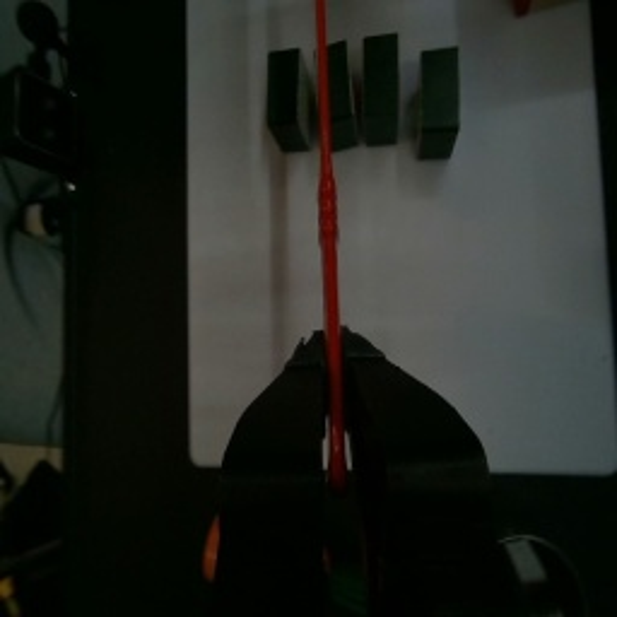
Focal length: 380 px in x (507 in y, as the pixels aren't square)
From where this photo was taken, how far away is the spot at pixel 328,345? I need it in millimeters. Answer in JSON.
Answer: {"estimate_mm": 114}
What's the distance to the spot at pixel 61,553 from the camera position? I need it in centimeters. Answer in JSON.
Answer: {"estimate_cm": 34.2}
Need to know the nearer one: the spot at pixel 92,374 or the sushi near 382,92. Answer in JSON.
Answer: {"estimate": "sushi near 382,92"}
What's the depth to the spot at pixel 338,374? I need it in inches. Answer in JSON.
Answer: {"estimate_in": 4.4}
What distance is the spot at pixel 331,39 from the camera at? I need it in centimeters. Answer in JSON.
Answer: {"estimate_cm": 27.7}
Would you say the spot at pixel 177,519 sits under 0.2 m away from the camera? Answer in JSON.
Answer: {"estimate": false}
